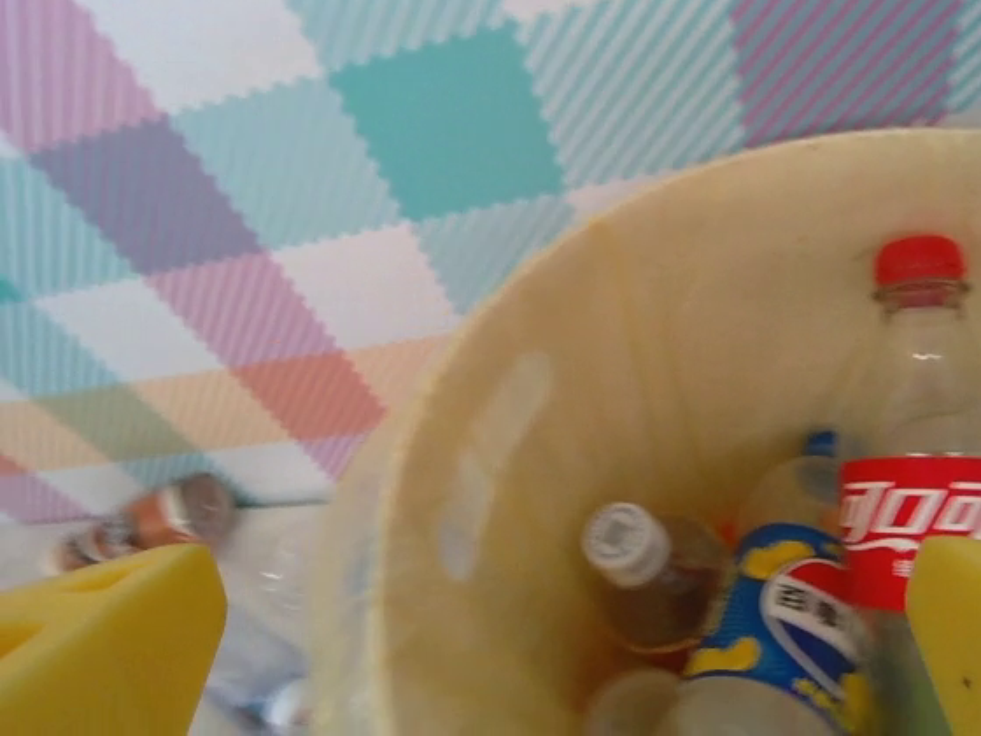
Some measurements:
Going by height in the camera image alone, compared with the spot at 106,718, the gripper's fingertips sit higher.
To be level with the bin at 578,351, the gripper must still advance 0.165m.
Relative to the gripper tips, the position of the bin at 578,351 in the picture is higher.
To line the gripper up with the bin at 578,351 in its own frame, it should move 0.008m right and 0.056m down.
